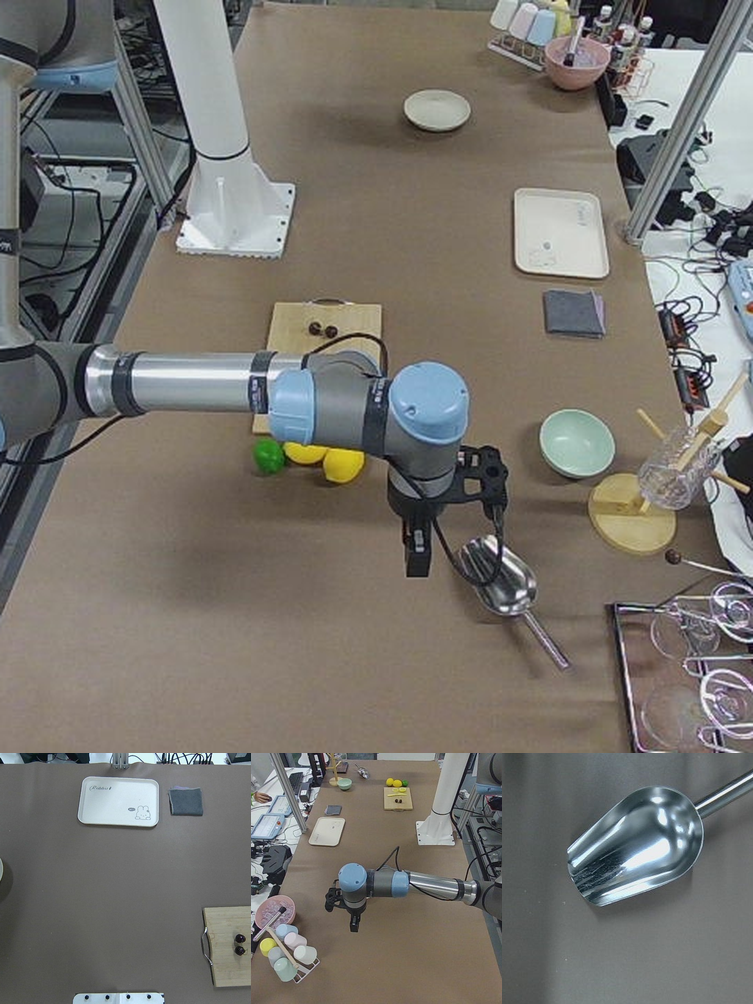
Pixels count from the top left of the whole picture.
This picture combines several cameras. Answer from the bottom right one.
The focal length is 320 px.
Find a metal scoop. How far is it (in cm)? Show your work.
Pixel: (638, 844)
Edges: (651, 787), (699, 855)
Apparent size = √((699 − 651)² + (855 − 787)²) = 83 px
Actual size ≈ 8.4 cm
Depth = focal length × actual size / apparent size = 320 × 8.4 / 83 = 32.4 cm
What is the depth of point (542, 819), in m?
0.351
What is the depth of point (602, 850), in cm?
33.4
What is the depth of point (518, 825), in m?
0.349
